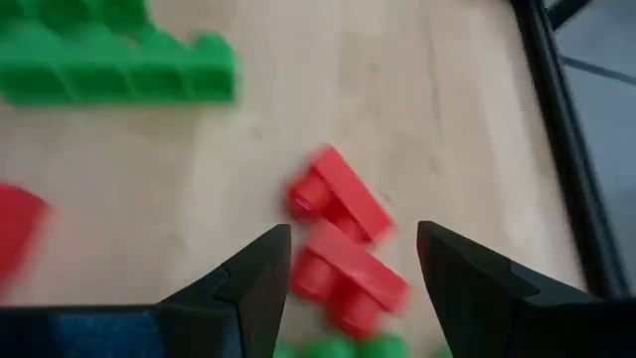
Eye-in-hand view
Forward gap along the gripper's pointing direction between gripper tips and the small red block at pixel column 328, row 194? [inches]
around 3.0 in
